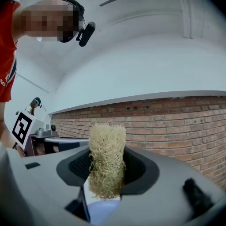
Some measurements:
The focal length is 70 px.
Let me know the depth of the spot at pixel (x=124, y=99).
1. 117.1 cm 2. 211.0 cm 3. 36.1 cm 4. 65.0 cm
4. 65.0 cm
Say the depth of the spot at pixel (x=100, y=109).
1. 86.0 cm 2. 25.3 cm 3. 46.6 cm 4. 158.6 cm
1. 86.0 cm
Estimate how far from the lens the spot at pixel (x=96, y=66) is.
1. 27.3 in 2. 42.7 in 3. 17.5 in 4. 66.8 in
2. 42.7 in
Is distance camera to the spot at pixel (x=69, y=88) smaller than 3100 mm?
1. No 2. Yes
2. Yes
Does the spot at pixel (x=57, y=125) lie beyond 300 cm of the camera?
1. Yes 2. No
2. No
